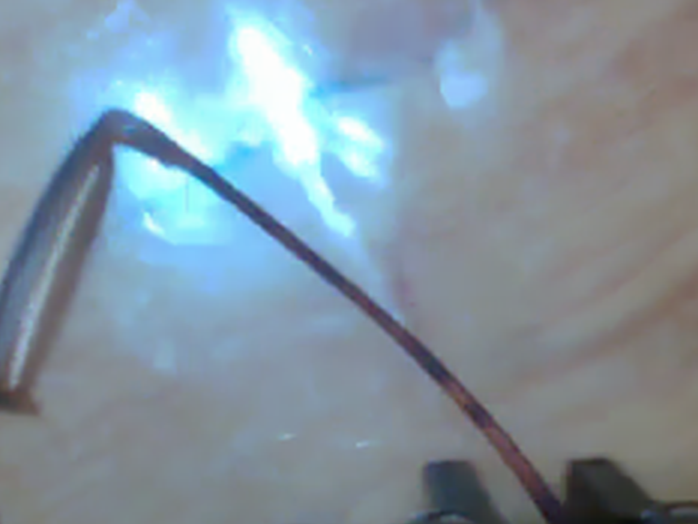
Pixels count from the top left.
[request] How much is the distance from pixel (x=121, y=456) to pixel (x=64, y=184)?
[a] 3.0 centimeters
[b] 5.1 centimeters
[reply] b
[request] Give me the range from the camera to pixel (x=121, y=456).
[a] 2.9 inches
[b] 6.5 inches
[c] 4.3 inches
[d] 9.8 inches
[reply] d
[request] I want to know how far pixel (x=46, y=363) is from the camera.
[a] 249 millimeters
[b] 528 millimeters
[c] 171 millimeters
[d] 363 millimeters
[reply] a
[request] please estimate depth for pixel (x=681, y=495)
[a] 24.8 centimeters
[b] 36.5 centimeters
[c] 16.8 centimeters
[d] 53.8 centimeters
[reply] a
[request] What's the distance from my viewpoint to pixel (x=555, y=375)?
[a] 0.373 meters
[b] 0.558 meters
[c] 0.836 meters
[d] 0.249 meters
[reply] d
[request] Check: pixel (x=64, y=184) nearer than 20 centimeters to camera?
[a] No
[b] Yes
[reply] a
